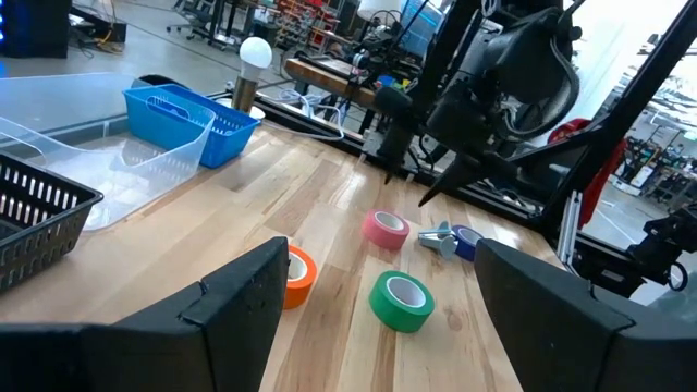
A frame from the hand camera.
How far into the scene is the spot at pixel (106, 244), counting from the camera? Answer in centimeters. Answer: 30.1 cm
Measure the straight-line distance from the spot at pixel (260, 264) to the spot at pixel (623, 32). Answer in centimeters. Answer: 462.0 cm
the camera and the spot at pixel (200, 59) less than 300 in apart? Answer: yes
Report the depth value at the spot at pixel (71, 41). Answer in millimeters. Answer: 3508 mm
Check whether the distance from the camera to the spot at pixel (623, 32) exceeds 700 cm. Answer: no
